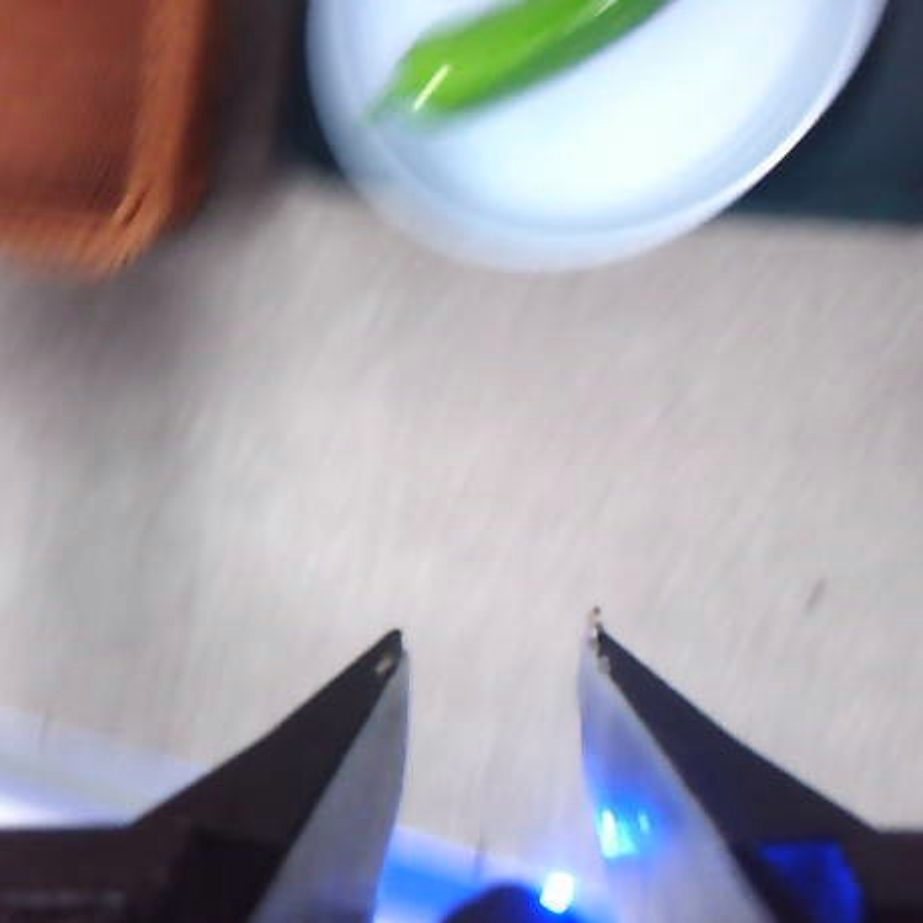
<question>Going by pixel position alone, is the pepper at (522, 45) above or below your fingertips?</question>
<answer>above</answer>
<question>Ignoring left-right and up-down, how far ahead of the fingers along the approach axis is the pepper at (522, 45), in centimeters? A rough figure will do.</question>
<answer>24 cm</answer>
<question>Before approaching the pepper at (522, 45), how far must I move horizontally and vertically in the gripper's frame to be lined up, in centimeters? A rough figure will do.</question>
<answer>1 cm right; 10 cm up</answer>
